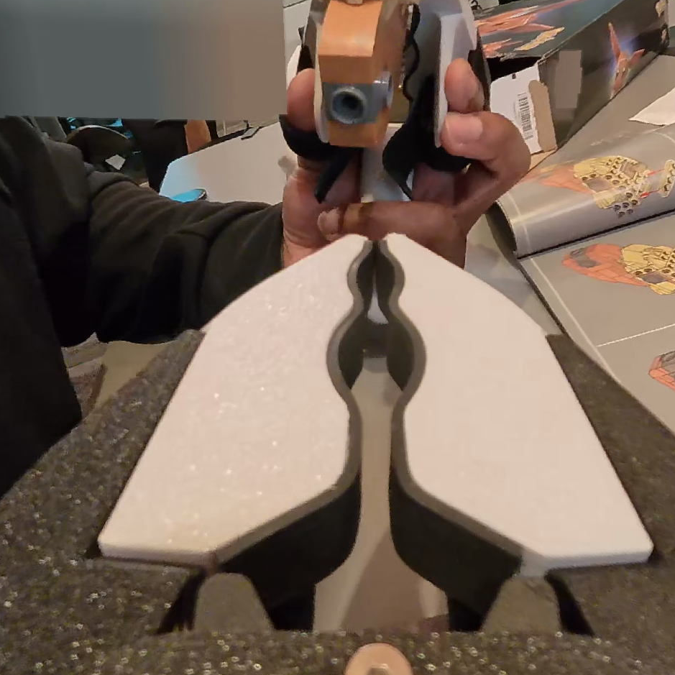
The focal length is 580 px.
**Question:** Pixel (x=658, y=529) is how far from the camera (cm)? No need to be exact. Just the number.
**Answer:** 7

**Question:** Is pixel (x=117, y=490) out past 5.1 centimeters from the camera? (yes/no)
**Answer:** yes

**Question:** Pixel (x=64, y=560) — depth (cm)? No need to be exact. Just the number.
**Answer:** 7

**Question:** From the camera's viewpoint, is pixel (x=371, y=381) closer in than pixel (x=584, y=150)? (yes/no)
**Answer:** yes

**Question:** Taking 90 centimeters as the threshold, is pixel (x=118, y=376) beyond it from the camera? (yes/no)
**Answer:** no

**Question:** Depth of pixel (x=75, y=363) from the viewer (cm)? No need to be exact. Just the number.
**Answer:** 43

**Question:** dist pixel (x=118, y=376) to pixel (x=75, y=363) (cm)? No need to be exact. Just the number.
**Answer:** 8

